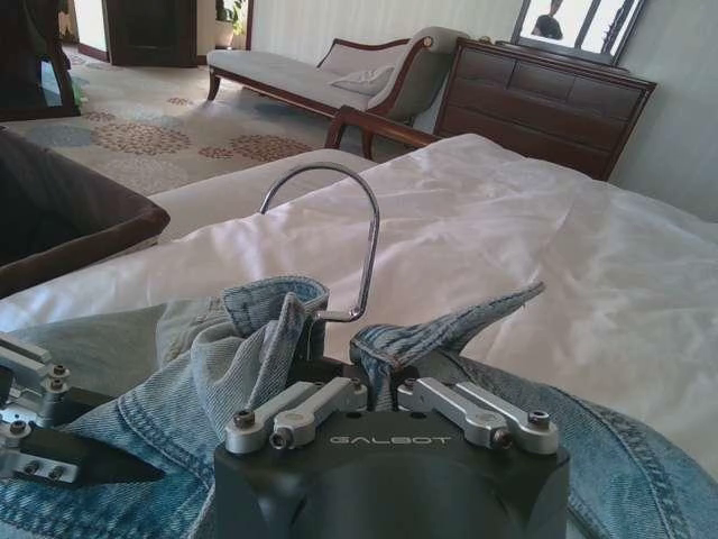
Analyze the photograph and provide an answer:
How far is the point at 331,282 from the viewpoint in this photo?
62.6 cm

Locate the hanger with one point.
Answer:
(371, 249)

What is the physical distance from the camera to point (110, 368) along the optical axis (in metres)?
0.355

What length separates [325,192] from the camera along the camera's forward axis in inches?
34.38

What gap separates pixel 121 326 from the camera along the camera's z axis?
1.241ft
